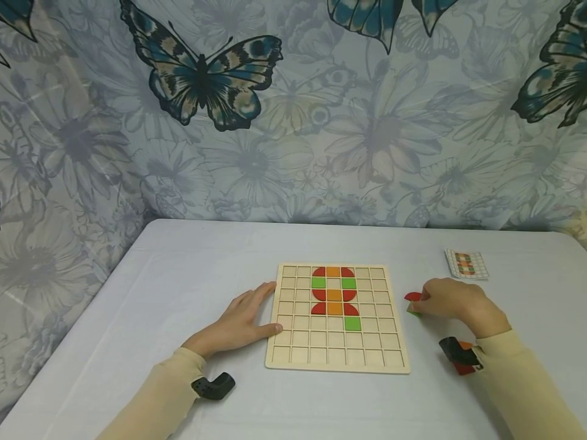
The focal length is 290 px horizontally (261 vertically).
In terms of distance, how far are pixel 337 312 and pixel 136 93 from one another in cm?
55.6

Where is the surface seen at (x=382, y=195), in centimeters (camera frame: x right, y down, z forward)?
(19.8, -6.0, 62.9)

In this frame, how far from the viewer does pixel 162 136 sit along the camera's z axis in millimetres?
557

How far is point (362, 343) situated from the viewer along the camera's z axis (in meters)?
0.464

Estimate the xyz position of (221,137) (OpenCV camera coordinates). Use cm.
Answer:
(-13.5, -17.2, 54.2)

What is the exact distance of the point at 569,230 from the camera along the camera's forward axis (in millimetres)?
628

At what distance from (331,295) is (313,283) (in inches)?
1.76

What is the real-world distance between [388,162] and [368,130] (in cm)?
9.1

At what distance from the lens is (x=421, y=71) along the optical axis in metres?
0.441

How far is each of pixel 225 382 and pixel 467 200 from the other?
24.00 inches

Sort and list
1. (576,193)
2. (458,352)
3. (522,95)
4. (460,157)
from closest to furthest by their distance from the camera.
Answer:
(458,352), (522,95), (460,157), (576,193)

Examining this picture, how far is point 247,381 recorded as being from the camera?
0.434 metres

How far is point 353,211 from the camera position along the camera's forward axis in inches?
26.72

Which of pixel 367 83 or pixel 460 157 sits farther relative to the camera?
pixel 460 157

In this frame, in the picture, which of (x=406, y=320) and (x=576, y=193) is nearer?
(x=406, y=320)

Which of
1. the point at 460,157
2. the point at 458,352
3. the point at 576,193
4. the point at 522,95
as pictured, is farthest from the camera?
the point at 576,193

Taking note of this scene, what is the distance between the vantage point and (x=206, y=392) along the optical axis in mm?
399

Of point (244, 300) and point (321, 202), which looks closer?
point (244, 300)

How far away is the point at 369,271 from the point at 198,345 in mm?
342

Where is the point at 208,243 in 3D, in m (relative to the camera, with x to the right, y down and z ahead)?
(-0.194, 0.059, 0.667)

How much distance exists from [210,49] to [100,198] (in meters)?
0.390

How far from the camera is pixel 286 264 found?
59.6 cm

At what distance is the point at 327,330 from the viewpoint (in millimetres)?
485
